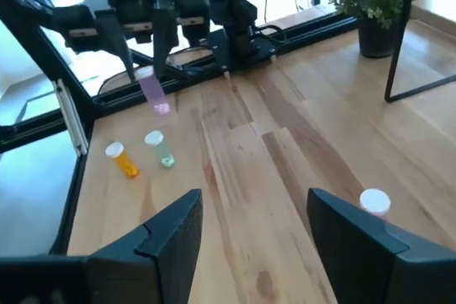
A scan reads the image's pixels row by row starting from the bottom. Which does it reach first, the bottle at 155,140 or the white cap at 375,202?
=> the white cap
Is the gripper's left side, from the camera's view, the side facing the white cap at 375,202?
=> no
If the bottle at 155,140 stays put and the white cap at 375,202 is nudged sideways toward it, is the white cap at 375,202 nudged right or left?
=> left
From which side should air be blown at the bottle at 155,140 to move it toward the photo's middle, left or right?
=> left
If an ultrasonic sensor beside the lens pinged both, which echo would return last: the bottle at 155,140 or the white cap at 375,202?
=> the bottle
